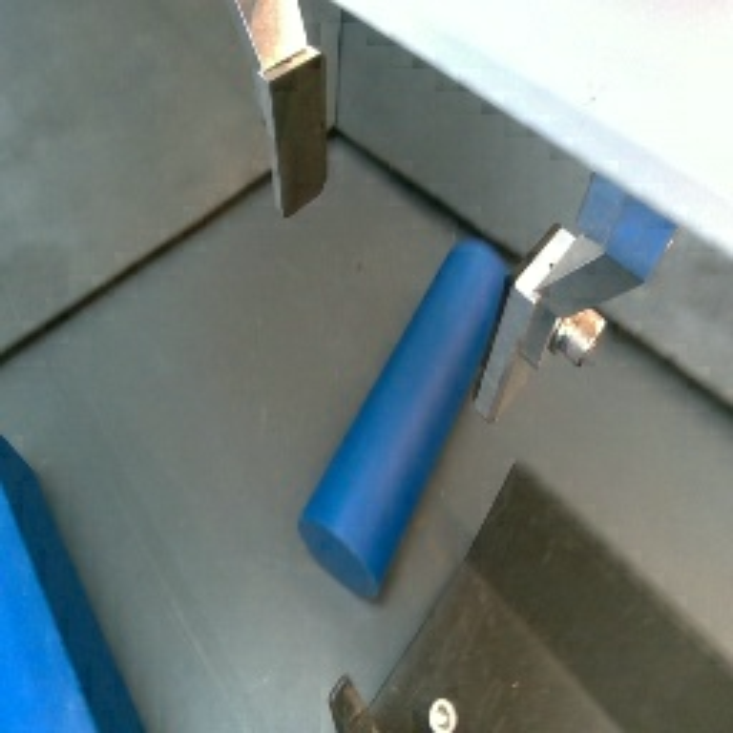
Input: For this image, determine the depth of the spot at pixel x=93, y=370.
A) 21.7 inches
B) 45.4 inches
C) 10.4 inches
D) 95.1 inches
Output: C
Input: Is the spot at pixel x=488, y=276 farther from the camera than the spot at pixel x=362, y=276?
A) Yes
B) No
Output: B
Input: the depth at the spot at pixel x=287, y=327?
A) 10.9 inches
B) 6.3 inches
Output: A
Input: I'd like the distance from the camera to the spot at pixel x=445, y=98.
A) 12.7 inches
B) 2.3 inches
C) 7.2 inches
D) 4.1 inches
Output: A
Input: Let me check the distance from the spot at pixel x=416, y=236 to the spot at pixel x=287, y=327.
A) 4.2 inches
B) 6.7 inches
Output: A
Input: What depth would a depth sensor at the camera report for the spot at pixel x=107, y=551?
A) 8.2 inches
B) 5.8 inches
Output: A
